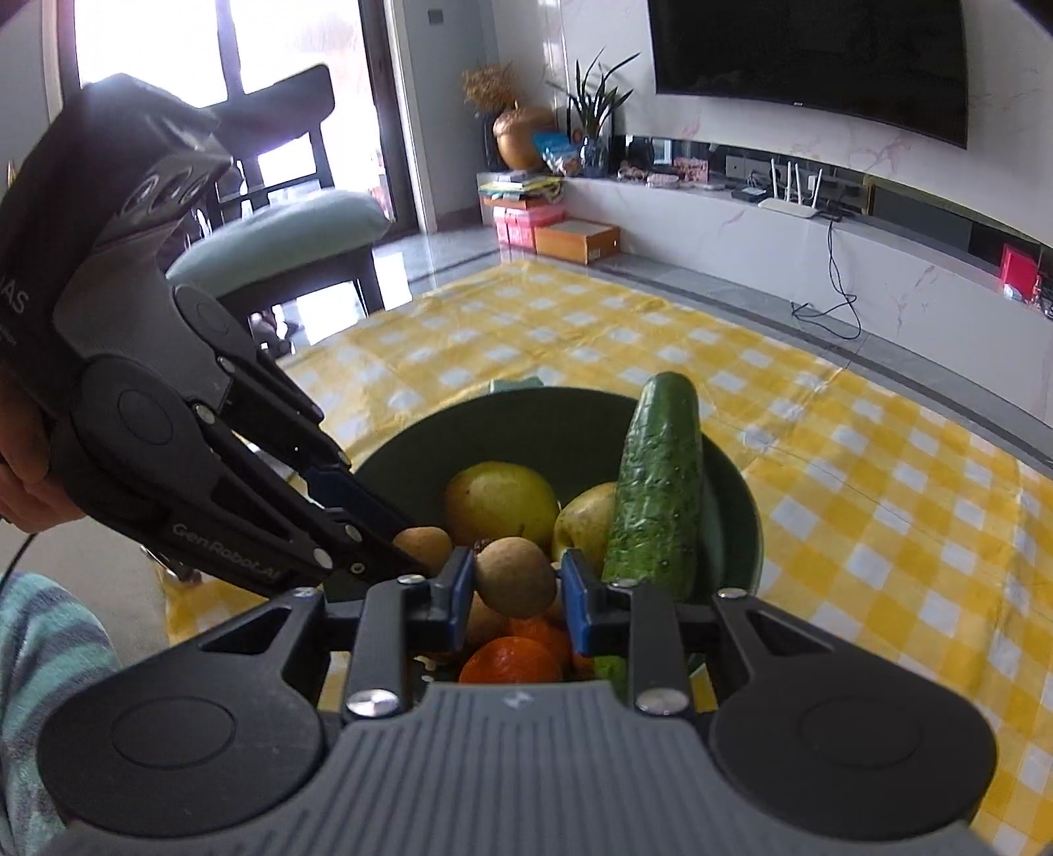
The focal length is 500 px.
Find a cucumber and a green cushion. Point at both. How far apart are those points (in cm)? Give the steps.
Cucumber: at (652, 542), depth ≈ 18.5 cm
Green cushion: at (287, 236), depth ≈ 76.7 cm
Gap across the image ≈ 62.4 cm
Depth gap = 76.7 - 18.5 = 58.2 cm
Total distance = sqrt(gap across the image^2 + depth gap^2) = sqrt(62.4^2 + 58.2^2) = 85.3 cm
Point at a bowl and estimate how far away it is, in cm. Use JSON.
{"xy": [565, 432], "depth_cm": 29.3}
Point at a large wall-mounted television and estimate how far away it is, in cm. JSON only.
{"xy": [776, 54], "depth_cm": 112.0}
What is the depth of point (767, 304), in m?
1.48
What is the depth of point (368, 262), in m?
0.86
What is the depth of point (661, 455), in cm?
20.5
